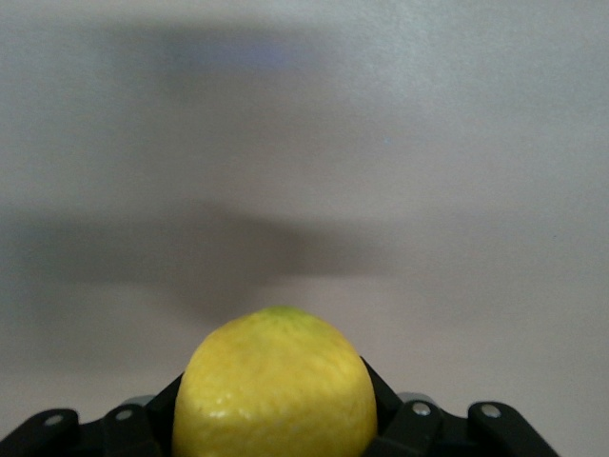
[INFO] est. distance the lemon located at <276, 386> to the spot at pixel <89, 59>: 17.5 centimetres
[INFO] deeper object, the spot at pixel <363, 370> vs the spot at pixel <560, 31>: The spot at pixel <560, 31>
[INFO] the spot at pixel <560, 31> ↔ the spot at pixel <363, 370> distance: 18.4 centimetres
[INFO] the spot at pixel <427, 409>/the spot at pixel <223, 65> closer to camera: The spot at pixel <427, 409>
